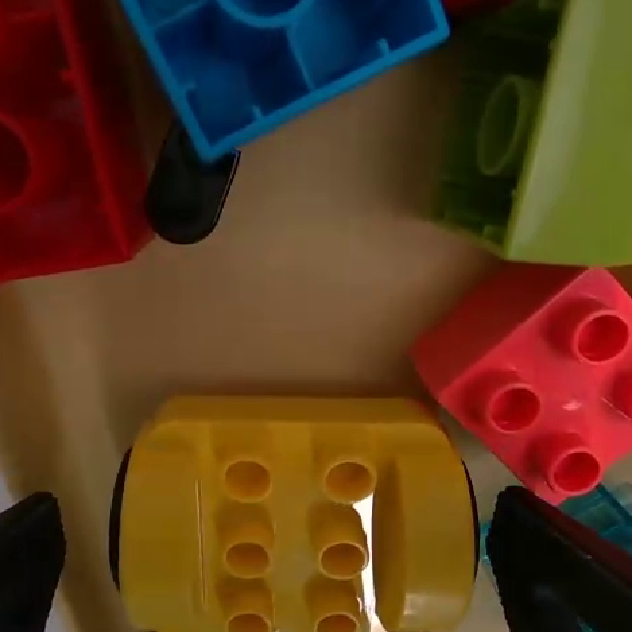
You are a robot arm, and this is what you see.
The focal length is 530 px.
Question: The gripper needs to line up with the cube-like pinkish-red brick at <573, 383>; what side-to-side move does that take in cm? Round it. Digits only. Count right as positive.
Answer: 5

Question: Depth estimate for the cube-like pinkish-red brick at <573, 383>, please. [cm] Round it. Digits only.
Answer: 8

Question: If I want the jaws centered on the cube-like pinkish-red brick at <573, 383> vertically in the wrist view, how far up or down do I go in cm? Round it. Digits only. Positive means up.
Answer: 3

